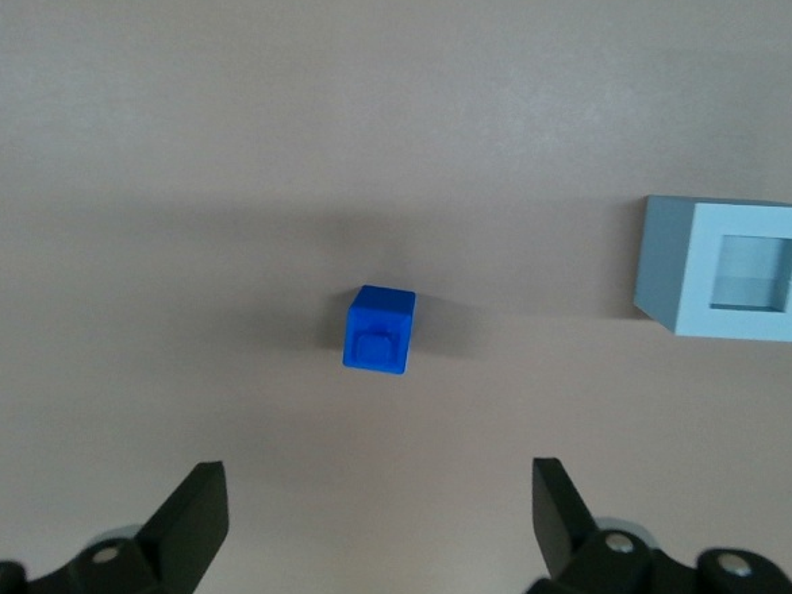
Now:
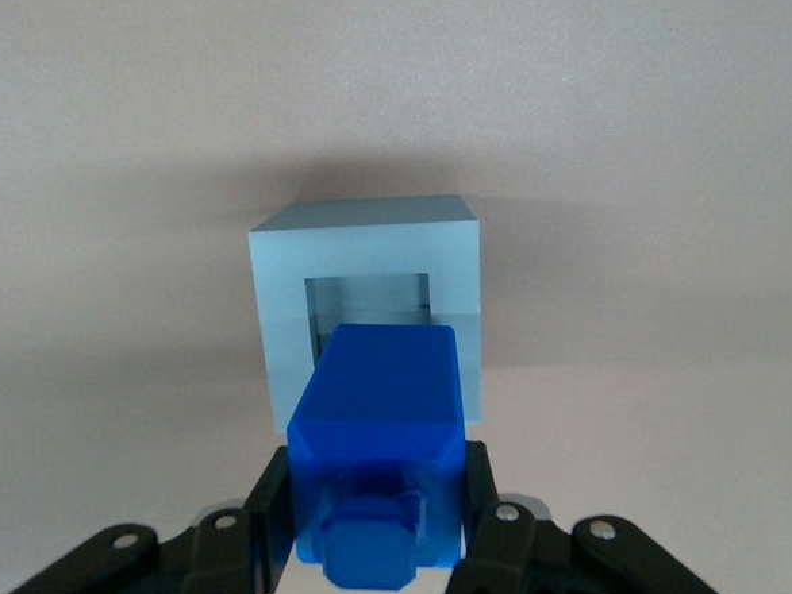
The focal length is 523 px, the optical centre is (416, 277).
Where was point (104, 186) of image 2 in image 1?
[528, 172]
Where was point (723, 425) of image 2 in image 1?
out of view
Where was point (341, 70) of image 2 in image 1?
[704, 113]
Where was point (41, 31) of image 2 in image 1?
[517, 69]
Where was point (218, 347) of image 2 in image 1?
[574, 291]
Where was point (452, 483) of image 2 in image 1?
moved
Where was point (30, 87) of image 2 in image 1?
[499, 102]
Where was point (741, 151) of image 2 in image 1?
out of view
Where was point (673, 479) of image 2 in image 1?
out of view
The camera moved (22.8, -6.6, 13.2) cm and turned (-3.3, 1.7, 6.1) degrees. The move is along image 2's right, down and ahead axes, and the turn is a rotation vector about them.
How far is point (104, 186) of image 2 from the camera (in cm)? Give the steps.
In image 1: (528, 172)
Lens distortion: small
Corrected for the turn = (528, 172) rotated by (3.3, -1.7, -6.1) degrees = (500, 130)
Disparity in x = 500 - 104 = 396 px
Pixels from centre = 500 - 416 = 84 px
Depth = (focal length × move right - pixels from centre × move ahead) / disparity = (523 × 22.8 - 84 × 13.2) / 396 = (11924.4 - 1108.8) / 396 = 10815.6 / 396 = 27.3 cm
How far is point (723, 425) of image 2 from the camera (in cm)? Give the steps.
In image 1: out of view, so can't triangulate
Depth by eye ≈ 31.4 cm
